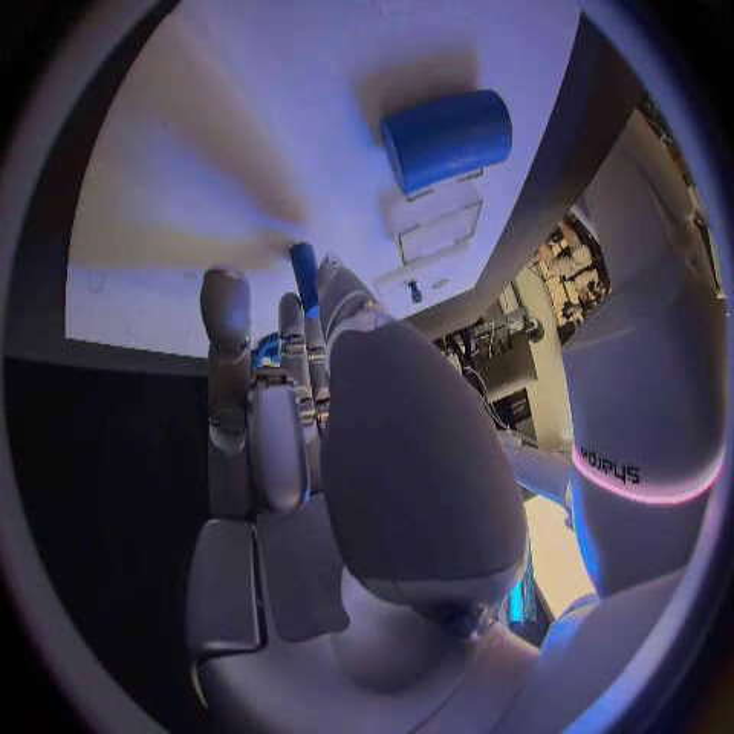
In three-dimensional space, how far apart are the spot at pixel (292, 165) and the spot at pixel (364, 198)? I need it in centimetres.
The distance is about 5.0 centimetres.

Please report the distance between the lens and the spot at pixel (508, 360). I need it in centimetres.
It's roughly 130.6 centimetres from the lens.

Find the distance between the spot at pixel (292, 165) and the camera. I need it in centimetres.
Somewhere near 8.2 centimetres.

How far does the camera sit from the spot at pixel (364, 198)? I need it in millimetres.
That's 115 millimetres.

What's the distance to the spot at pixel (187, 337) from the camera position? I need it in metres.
Depth: 0.163 metres.

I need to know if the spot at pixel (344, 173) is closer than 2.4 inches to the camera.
Nope.

